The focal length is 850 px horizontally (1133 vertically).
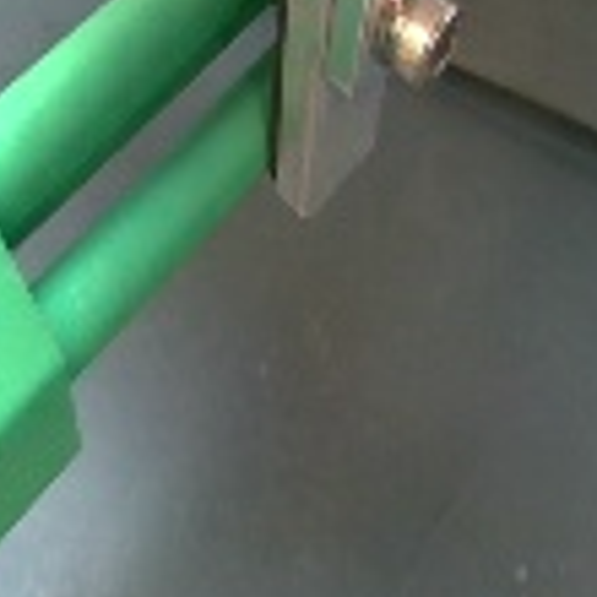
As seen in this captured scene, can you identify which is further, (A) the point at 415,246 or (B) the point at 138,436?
(A) the point at 415,246

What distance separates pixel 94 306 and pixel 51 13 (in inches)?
7.72

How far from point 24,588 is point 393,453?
0.329 feet

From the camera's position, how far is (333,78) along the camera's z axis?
0.384ft

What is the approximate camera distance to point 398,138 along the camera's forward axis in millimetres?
278

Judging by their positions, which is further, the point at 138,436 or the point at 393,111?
the point at 393,111

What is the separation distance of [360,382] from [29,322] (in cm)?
15.1

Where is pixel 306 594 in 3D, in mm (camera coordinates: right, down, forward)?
(1, 56, 217)

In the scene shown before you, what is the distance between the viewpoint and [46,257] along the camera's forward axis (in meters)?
0.247

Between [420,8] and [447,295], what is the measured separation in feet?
0.492

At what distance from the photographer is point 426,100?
285 mm

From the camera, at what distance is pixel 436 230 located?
26.5 centimetres

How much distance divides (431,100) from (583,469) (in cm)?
10.1

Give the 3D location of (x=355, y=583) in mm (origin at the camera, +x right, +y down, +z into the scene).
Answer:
(14, 54, 220)

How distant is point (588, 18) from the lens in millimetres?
268

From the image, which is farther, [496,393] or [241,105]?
[496,393]

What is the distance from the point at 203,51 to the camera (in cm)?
12.2

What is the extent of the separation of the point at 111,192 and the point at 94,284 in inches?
5.86

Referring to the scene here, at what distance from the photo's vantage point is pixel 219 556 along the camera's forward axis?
21.9 cm

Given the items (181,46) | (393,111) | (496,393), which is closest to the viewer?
(181,46)

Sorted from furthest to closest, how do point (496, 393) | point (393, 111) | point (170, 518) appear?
1. point (393, 111)
2. point (496, 393)
3. point (170, 518)

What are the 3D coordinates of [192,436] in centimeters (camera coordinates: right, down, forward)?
(-2.9, 2.8, 23.0)

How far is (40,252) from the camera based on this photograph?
0.248 metres
